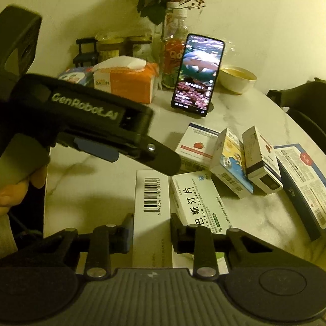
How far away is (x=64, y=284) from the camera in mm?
44

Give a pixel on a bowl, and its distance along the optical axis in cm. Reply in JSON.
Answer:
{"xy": [238, 78], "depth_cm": 42.8}

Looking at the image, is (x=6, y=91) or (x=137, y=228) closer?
(x=6, y=91)

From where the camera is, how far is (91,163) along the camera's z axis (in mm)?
270

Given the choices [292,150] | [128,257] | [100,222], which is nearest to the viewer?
[128,257]

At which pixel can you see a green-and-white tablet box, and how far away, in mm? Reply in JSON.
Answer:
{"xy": [196, 200], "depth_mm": 213}

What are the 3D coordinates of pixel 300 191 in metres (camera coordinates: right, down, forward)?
(0.215, 0.041, 0.231)

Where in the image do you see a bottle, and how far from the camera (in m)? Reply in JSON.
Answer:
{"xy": [173, 50], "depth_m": 0.367}

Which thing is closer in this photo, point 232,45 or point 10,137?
point 10,137

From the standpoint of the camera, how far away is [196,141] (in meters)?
0.272

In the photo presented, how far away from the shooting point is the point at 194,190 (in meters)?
0.223

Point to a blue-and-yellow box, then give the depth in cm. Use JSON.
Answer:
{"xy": [231, 163], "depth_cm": 22.9}

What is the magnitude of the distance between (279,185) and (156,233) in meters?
0.206

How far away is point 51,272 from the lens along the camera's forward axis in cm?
4.8

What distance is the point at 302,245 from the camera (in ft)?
0.634

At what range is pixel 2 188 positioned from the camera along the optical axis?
0.095 metres

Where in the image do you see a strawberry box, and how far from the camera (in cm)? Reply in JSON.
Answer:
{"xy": [197, 145], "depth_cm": 26.7}

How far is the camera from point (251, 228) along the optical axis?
21.4cm

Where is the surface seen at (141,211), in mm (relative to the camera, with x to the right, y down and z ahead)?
(-15, 35, 130)

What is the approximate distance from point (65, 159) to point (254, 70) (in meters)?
0.925

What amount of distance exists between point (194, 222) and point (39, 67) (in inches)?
27.16

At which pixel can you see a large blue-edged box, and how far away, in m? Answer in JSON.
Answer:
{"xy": [308, 185], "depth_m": 0.241}

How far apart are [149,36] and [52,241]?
0.612 meters
